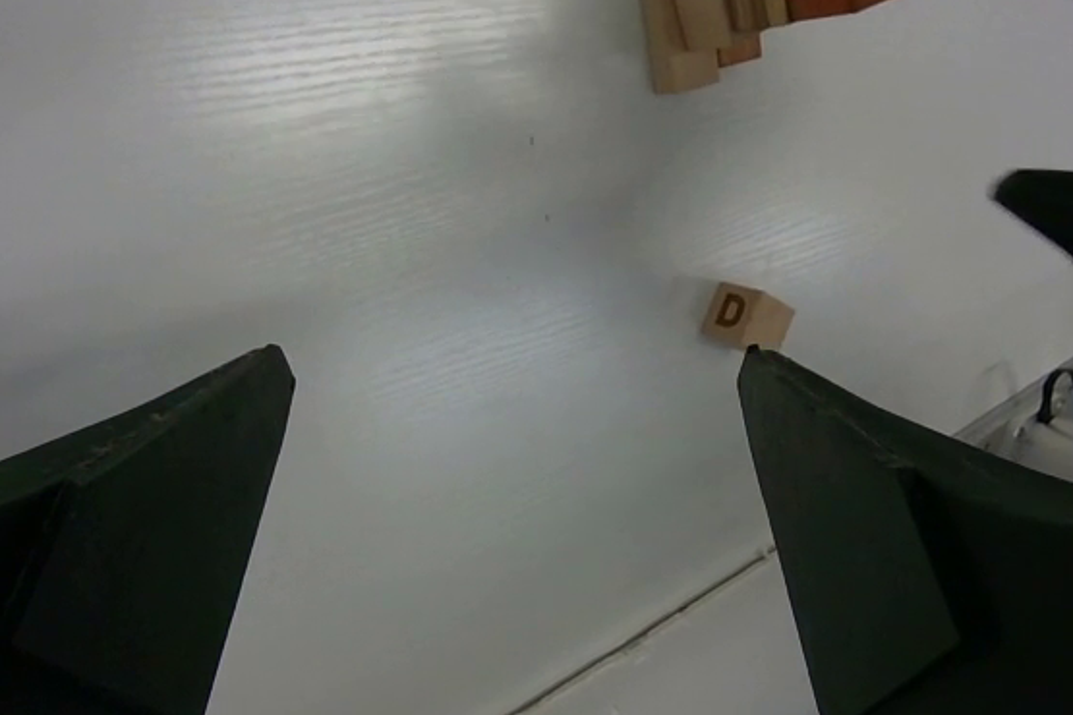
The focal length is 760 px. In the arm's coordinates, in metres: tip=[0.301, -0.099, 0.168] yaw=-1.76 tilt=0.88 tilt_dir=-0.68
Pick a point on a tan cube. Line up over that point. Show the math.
Tan cube: pixel (745, 317)
Spot straight below the gripper: (311, 274)
Offset right in the picture ≈ 0.209 m
Offset up in the picture ≈ -0.034 m
Picture right, in the arm's axes = (cos(yaw), sin(yaw)) = (cos(-1.76), sin(-1.76)) = (-0.188, -0.982)
Picture up, in the arm's axes = (-sin(yaw), cos(yaw)) = (0.982, -0.188)
Move = offset right * picture right + offset up * picture up = 0.209 * (-0.188, -0.982) + (-0.034) * (0.982, -0.188) = (-0.073, -0.199) m
New position = tip + move = (0.301, -0.099) + (-0.073, -0.199) = (0.228, -0.298) m
Distance to move = sqrt((-0.073)^2 + (-0.199)^2) = 0.212 m
Lined up before moving (within 0.02 m)? 0.212 >= 0.02, so no
